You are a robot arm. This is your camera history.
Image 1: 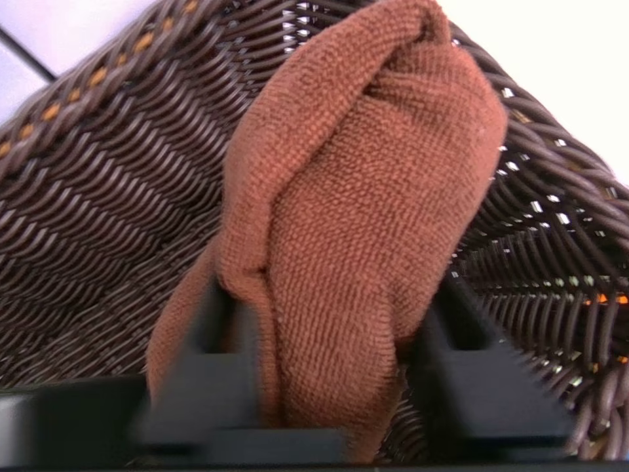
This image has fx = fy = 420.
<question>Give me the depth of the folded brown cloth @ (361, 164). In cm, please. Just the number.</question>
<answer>5.7</answer>
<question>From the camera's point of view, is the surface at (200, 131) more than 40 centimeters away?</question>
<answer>Nope</answer>
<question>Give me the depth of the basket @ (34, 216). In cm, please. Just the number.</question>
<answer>16.4</answer>
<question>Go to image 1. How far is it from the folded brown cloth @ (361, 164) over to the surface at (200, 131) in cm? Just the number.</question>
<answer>14.9</answer>
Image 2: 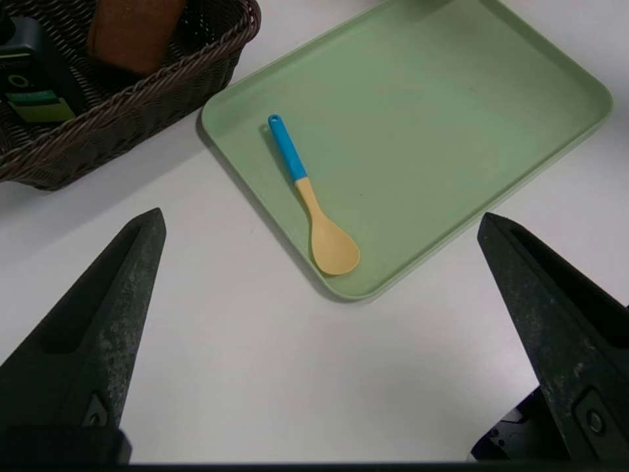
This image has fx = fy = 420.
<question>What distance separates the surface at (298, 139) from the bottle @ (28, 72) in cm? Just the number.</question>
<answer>25.3</answer>
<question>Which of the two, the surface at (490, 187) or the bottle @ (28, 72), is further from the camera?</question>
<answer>surface at (490, 187)</answer>
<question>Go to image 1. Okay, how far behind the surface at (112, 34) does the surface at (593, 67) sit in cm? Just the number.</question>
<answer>10.5</answer>
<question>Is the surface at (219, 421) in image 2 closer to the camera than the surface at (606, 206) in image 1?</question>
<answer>Nope</answer>
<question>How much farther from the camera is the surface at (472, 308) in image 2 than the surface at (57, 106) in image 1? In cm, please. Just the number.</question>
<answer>24.6</answer>
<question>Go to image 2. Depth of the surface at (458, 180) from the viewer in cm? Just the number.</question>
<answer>43.3</answer>
